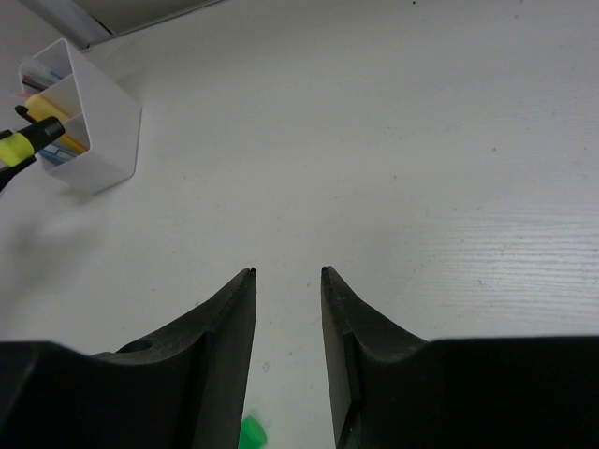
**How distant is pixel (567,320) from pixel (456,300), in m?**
About 0.073 m.

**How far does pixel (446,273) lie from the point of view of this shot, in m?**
About 0.298 m.

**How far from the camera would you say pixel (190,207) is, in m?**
About 0.453 m.

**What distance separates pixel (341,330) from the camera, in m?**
About 0.084 m.

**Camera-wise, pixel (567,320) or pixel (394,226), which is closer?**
Pixel (567,320).

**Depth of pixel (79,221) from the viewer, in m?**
About 0.544 m.

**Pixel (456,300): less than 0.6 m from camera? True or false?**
True.

